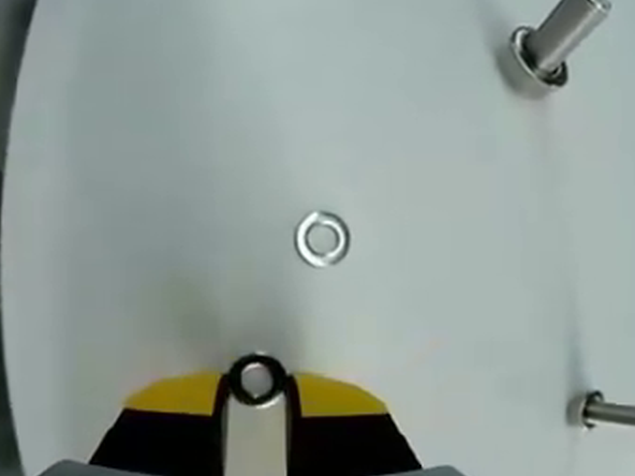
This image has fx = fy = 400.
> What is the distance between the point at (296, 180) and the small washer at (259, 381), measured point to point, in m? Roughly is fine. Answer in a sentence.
Measured in 3D, the distance from the point at (296, 180) to the small washer at (259, 381) is 0.07 m.
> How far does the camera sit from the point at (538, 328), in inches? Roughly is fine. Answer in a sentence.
The point at (538, 328) sits 6 in from the camera.
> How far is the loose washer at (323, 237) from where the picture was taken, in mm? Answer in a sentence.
The loose washer at (323, 237) lies at roughly 137 mm from the camera.
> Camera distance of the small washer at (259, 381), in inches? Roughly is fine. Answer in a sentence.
In this image, the depth of the small washer at (259, 381) is roughly 5 in.
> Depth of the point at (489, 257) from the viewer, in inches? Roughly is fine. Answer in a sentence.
Looking through the camera, the point at (489, 257) is about 6 in away.
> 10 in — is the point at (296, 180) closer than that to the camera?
yes
